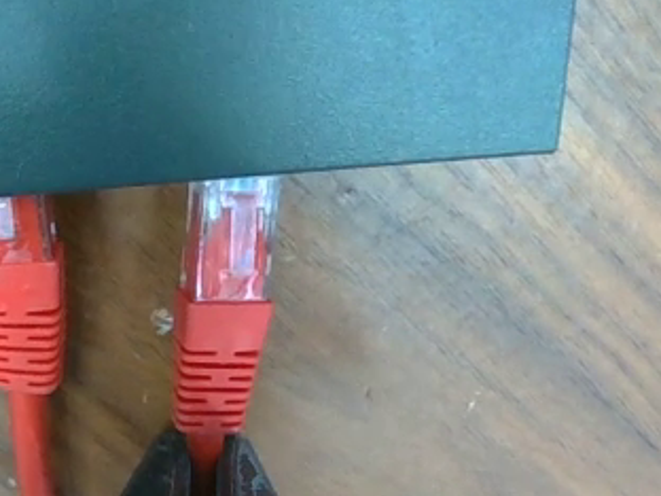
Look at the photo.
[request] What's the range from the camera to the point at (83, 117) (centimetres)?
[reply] 9.8 centimetres.
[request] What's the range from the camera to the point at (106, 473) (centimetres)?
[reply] 14.5 centimetres.
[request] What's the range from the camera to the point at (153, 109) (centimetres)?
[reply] 9.9 centimetres.
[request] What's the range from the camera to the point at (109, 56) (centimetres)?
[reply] 9.6 centimetres.
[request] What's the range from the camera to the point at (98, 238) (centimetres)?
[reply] 12.9 centimetres.
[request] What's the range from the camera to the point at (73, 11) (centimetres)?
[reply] 9.4 centimetres.
